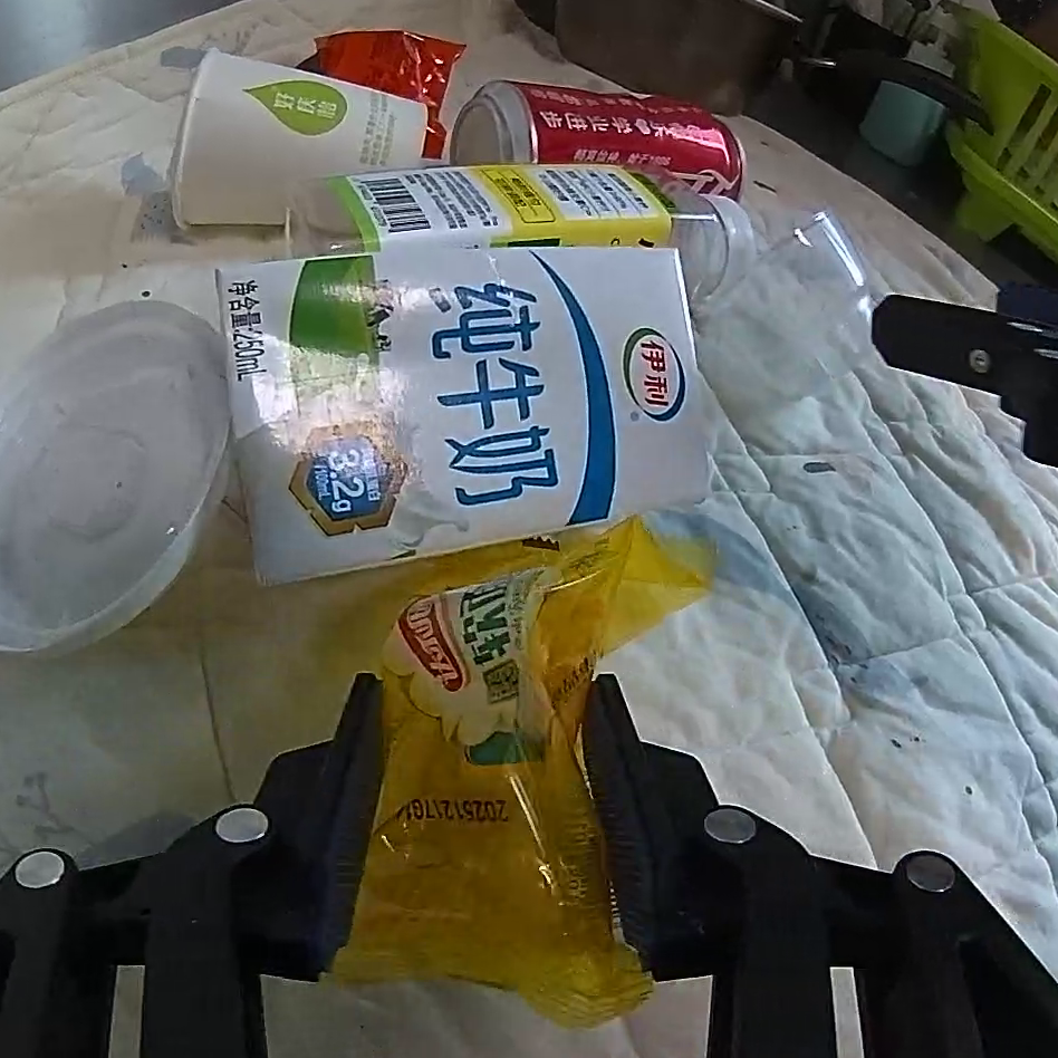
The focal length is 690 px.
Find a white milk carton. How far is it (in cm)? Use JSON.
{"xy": [421, 401], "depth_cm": 13.5}
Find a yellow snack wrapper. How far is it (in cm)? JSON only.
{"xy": [482, 879], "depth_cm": 9.6}
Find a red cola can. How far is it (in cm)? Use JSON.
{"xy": [513, 118], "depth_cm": 21.0}
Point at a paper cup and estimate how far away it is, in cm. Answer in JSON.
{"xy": [266, 128], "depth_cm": 19.1}
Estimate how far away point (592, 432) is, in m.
0.149
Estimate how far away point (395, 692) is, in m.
0.111
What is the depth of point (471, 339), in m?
0.137
